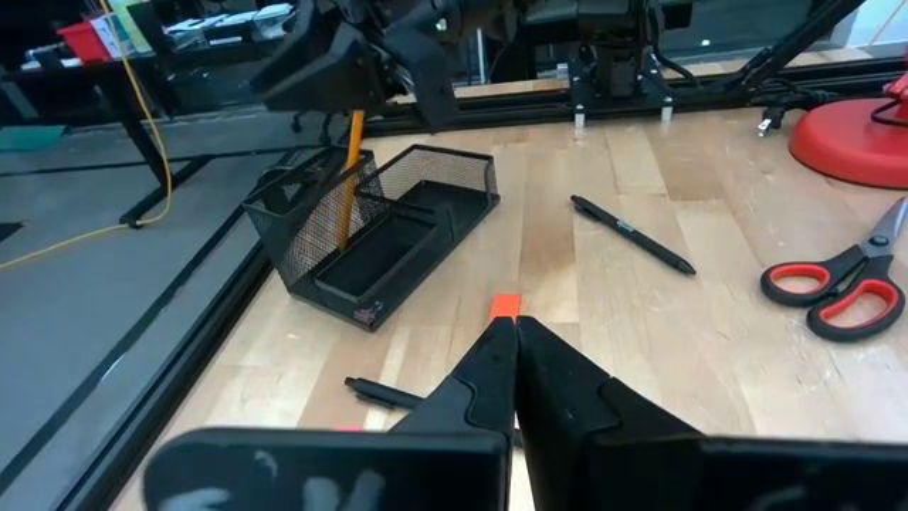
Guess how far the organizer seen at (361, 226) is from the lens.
426 millimetres

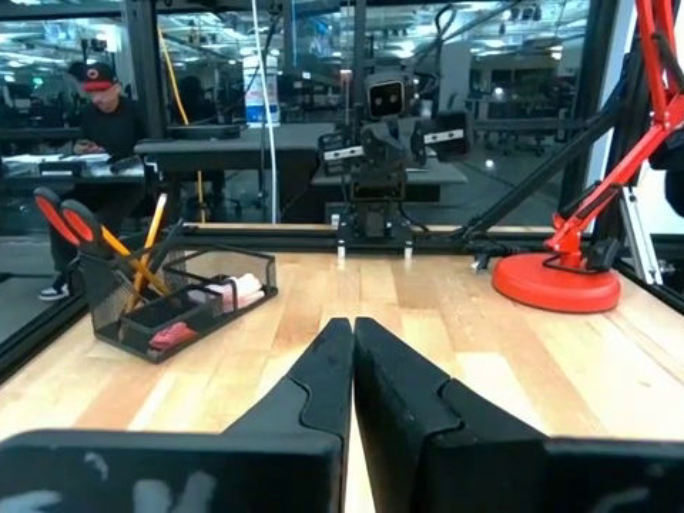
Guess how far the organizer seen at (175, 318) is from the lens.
475 millimetres

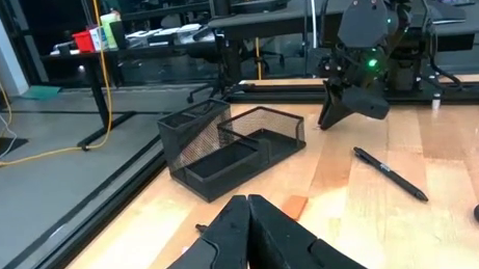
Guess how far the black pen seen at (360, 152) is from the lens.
502 millimetres

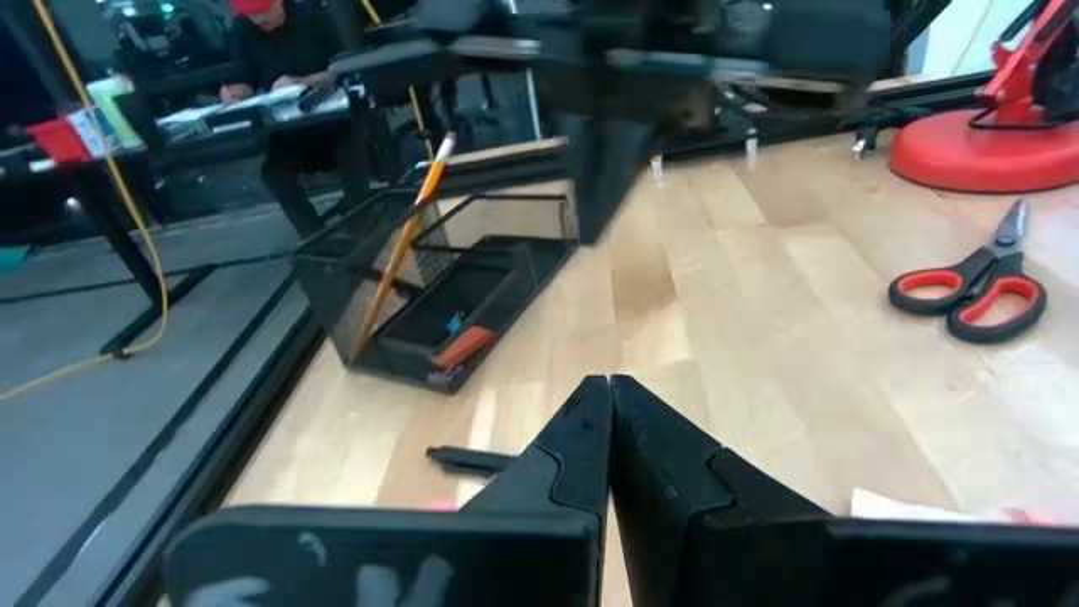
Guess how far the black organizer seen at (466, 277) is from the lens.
429 millimetres

